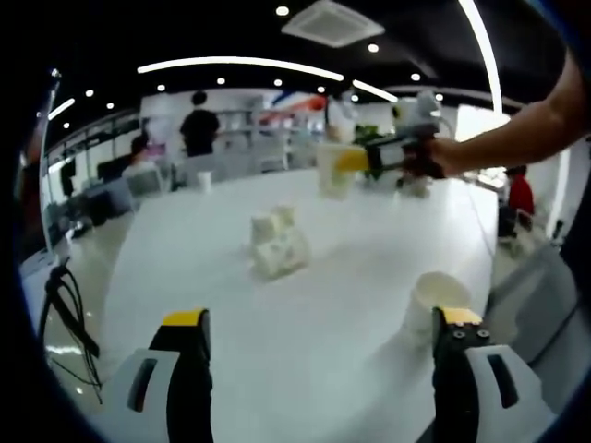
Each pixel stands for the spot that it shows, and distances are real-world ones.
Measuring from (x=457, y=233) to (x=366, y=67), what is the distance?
4638 mm

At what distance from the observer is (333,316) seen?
0.861ft

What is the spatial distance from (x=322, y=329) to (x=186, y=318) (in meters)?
0.198

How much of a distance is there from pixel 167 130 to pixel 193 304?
3210 millimetres

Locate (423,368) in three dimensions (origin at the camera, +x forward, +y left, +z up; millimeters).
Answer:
(170, -134, -177)

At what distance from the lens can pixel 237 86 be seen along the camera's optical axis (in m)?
3.826

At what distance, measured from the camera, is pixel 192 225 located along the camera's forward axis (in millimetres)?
501

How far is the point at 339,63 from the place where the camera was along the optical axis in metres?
3.231

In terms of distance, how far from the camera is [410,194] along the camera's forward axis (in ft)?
2.845

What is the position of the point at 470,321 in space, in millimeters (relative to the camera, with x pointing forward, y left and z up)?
(71, -82, -50)

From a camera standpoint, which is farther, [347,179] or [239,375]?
[347,179]

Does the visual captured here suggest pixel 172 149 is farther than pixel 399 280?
Yes

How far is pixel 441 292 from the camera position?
0.191 metres

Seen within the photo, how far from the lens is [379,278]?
338 millimetres

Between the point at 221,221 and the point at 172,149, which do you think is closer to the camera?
the point at 221,221

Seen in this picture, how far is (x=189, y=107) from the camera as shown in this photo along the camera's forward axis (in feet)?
10.922

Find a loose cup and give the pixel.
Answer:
[432, 303]

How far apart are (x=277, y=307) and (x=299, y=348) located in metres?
0.077
